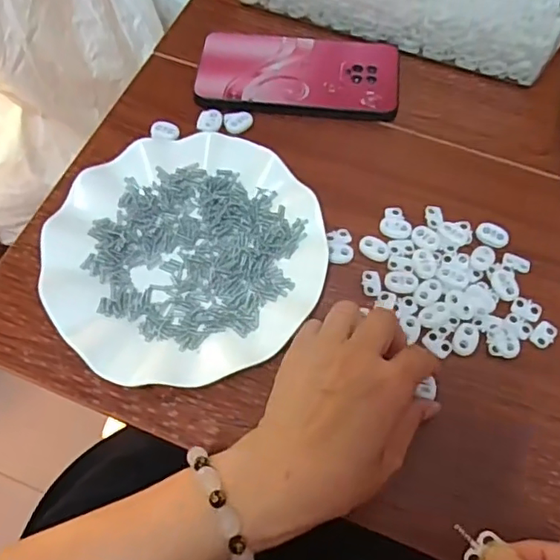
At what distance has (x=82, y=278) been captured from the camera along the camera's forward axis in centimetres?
37.7

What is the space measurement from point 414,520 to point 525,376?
0.12 m

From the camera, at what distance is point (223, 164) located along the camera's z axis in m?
0.41

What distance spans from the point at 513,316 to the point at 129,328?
252mm

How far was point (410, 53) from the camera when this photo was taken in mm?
494

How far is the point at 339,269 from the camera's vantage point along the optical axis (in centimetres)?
39.5

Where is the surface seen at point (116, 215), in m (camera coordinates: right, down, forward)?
(-0.115, -0.046, 0.401)

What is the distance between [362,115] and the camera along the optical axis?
455mm

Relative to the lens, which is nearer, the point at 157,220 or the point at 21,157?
the point at 157,220

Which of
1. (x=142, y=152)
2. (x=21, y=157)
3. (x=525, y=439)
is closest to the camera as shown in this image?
(x=525, y=439)

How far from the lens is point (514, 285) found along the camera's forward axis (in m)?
0.38

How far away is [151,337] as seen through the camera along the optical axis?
0.36 meters

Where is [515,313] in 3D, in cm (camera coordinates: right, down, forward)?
(15.8, 2.2, 37.8)

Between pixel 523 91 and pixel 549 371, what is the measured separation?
0.25 meters

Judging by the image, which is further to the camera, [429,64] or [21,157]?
[21,157]

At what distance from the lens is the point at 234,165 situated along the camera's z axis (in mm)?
415

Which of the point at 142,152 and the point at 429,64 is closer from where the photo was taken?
the point at 142,152

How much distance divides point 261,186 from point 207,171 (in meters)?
0.04

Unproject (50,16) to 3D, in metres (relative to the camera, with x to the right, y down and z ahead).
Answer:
(-0.263, -0.301, 0.647)

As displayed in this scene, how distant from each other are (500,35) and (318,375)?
322 millimetres

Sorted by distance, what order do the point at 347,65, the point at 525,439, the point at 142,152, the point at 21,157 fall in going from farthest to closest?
the point at 21,157 → the point at 347,65 → the point at 142,152 → the point at 525,439

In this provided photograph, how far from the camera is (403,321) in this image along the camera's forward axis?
1.226ft

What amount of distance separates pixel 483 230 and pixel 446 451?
0.519 ft
